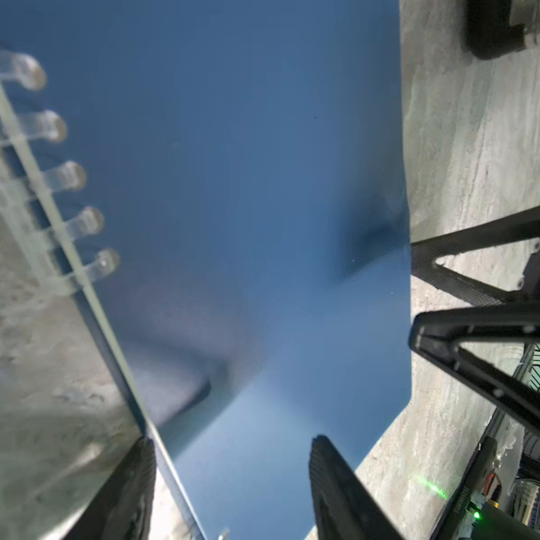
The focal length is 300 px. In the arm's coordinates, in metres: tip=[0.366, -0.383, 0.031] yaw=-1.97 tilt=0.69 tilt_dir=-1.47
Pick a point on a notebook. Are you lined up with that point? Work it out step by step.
Notebook: pixel (182, 137)
Spot straight below the gripper: (201, 414)
Offset right in the picture ≈ -0.009 m
Offset up in the picture ≈ 0.088 m
Picture right, in the arm's axes = (cos(yaw), sin(yaw)) = (cos(-1.97), sin(-1.97)) = (-0.389, -0.921)
Picture up, in the arm's axes = (-sin(yaw), cos(yaw)) = (0.921, -0.389)
Move = offset right × picture right + offset up × picture up = -0.009 × (-0.389, -0.921) + 0.088 × (0.921, -0.389) = (0.085, -0.026) m
Goal = tip + move = (0.366, -0.383) + (0.085, -0.026) = (0.451, -0.409) m
Length of the move = √(0.085² + (-0.026)²) = 0.089 m
Lined up (within 0.02 m)? 0.089 ≥ 0.02, so no
